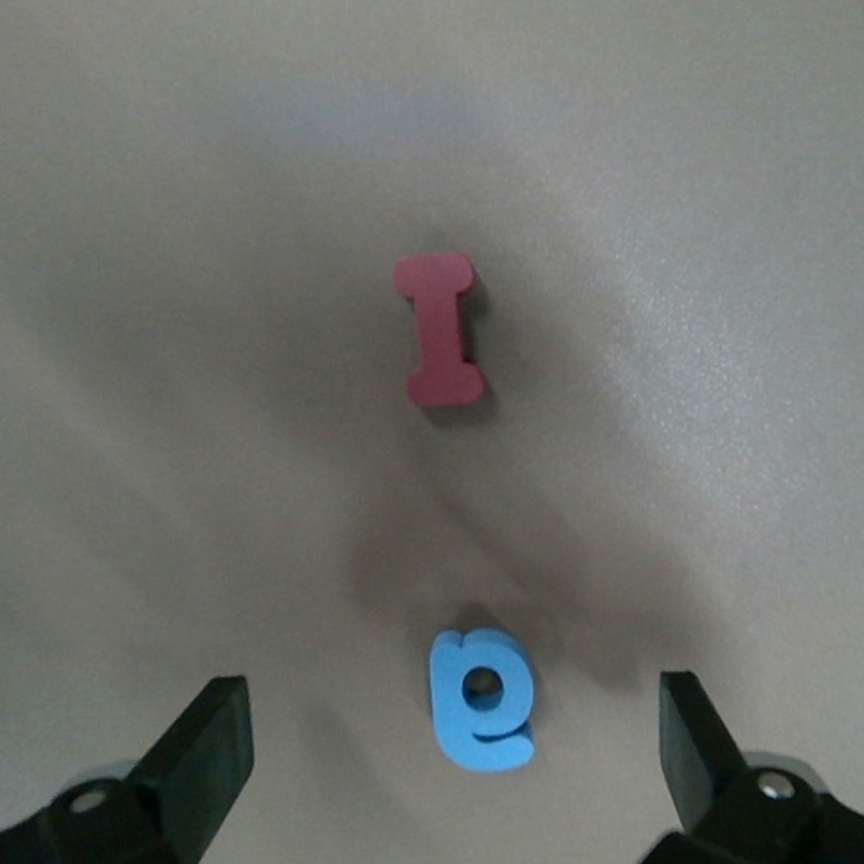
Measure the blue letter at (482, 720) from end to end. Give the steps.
True span ≈ 3.4 cm
Edges: (482, 630), (482, 771)
Apparent span = 771 - 630 = 141 px
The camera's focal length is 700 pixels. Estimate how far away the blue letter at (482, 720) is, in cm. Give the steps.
Distance from the camera = focal length · true span / apparent span = 700 · 3.4 / 141 = 16.9 cm
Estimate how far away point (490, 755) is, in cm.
16.1
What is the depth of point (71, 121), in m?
0.15
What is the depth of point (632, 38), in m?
0.14
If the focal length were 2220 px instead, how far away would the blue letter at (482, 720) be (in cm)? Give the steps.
Distance from the camera = focal length · true span / apparent span = 2220 · 3.4 / 141 = 53.5 cm
